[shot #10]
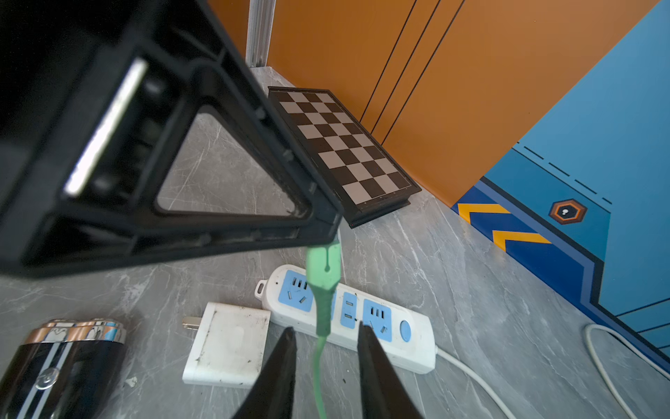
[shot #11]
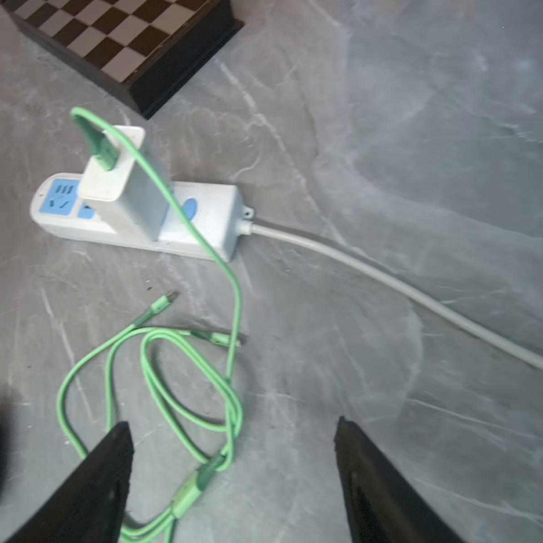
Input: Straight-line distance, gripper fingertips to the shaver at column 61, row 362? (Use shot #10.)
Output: The straight-line distance between the gripper tips and the shaver at column 61, row 362 is 0.188 m.
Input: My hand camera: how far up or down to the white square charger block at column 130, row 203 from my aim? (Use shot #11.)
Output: In the wrist view, the vertical jog that puts the tool tip in line with the white square charger block at column 130, row 203 is 0.034 m up.
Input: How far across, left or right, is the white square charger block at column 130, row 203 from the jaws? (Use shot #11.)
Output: The lateral move that lines the hand up with the white square charger block at column 130, row 203 is 0.068 m left.
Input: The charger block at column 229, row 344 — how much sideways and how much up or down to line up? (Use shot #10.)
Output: To line the gripper up with the charger block at column 229, row 344, it should move 0.081 m left and 0.092 m down.
